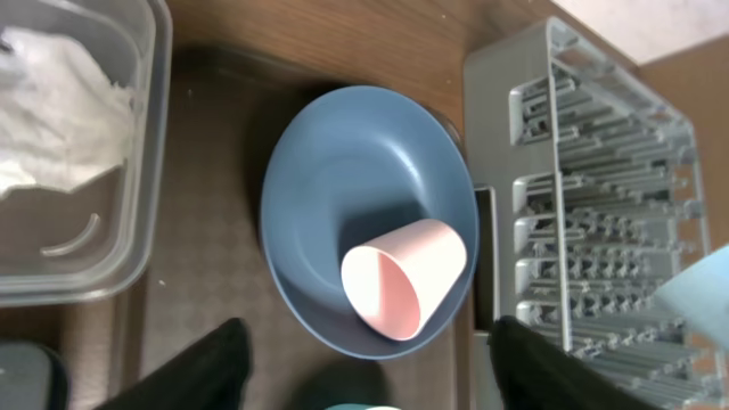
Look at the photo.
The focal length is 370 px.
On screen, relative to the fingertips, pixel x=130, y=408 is lower.
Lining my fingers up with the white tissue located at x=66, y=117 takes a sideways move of 5.1 in to the left.
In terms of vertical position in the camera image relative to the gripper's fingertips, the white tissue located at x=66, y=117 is further up.
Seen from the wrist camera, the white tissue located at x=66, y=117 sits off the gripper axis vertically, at 1.4 in up.
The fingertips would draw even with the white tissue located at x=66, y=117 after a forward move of 3.4 in.
